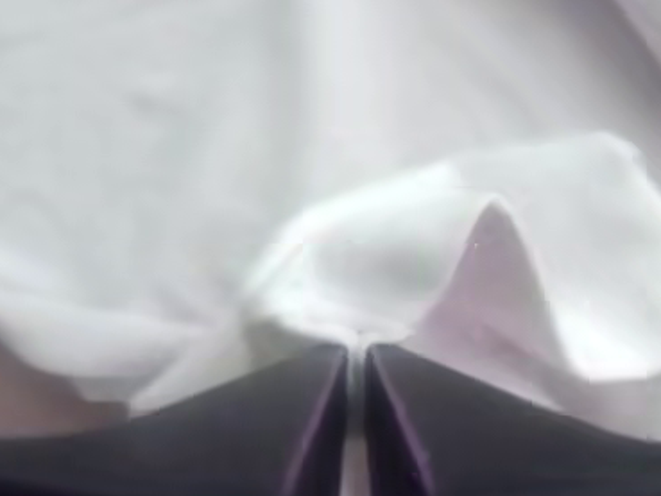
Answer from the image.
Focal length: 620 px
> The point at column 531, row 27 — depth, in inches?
Estimated at 7.3 in.
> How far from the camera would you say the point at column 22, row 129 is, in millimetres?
Its depth is about 251 mm.
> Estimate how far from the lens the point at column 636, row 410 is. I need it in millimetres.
Roughly 163 mm from the viewpoint.
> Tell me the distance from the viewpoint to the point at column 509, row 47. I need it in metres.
Around 0.188 m.
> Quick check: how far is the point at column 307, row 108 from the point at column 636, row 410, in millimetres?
I get 146 mm.
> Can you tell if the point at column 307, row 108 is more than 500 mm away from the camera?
No
